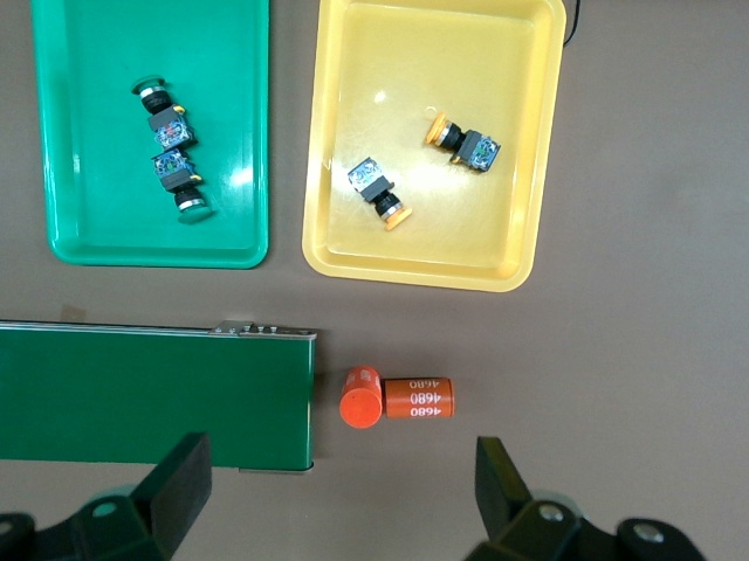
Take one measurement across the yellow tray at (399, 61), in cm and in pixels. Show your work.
Physical size: about 26.2 cm
Edges: (312, 129), (547, 147)
Size in the image = sqrt((547 - 312)^2 + (147 - 129)^2) = 236 px
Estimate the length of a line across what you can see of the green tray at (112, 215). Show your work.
Physical size: about 25.1 cm
Edges: (41, 133), (266, 133)
Size in the image = 266 - 41 = 225 px
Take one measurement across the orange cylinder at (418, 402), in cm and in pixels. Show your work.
Physical size: about 4.4 cm
Edges: (418, 379), (418, 417)
Size in the image = 417 - 379 = 38 px
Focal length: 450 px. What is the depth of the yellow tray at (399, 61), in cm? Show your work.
Distance from the camera = focal length * physical size / size in the image = 450 * 26.2 / 236 = 50.0 cm
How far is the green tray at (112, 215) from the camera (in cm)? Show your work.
Distance from the camera = focal length * physical size / size in the image = 450 * 25.1 / 225 = 50.2 cm
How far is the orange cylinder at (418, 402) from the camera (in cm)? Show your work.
Distance from the camera = focal length * physical size / size in the image = 450 * 4.4 / 38 = 52.1 cm
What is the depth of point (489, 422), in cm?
57.3
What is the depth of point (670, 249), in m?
0.544
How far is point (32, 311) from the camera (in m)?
0.550
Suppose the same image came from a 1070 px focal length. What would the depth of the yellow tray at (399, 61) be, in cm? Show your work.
Distance from the camera = focal length * physical size / size in the image = 1070 * 26.2 / 236 = 118.8 cm
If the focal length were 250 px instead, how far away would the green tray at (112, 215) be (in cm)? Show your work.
Distance from the camera = focal length * physical size / size in the image = 250 * 25.1 / 225 = 27.9 cm
